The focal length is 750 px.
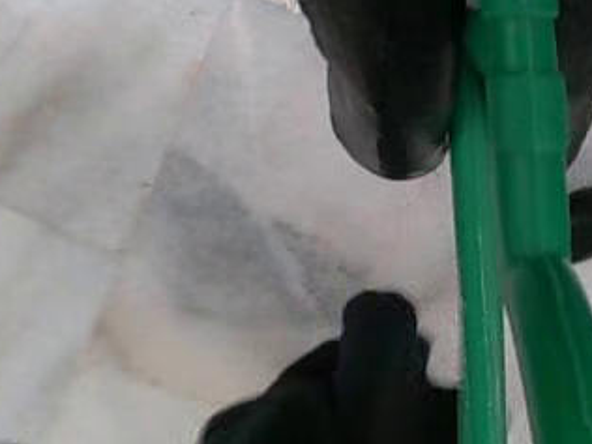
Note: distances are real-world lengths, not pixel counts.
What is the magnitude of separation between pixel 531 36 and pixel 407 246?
27.78 inches

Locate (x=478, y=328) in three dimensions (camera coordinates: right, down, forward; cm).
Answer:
(2.3, 1.4, 9.4)

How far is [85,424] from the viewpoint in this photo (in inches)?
34.51

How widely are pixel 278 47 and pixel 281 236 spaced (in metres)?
0.19

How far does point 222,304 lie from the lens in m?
0.81

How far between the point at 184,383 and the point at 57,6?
0.41 meters

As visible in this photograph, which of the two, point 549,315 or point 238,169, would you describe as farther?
point 238,169

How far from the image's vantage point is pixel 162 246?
0.81 m

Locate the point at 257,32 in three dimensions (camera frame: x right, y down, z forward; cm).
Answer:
(-3.7, -18.6, 73.8)

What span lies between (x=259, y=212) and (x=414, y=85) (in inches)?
27.85

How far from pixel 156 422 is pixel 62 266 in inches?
7.77

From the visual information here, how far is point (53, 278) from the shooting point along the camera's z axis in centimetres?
83.9

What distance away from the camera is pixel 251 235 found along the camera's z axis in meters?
0.79

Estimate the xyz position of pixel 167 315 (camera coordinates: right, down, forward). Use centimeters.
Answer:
(-13.2, 9.9, 82.3)

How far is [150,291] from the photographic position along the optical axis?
821mm

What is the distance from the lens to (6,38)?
0.79 meters

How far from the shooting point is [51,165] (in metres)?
0.81

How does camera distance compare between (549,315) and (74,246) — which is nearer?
(549,315)

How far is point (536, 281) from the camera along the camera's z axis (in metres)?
0.06

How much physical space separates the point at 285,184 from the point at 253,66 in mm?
122

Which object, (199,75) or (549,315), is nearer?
(549,315)
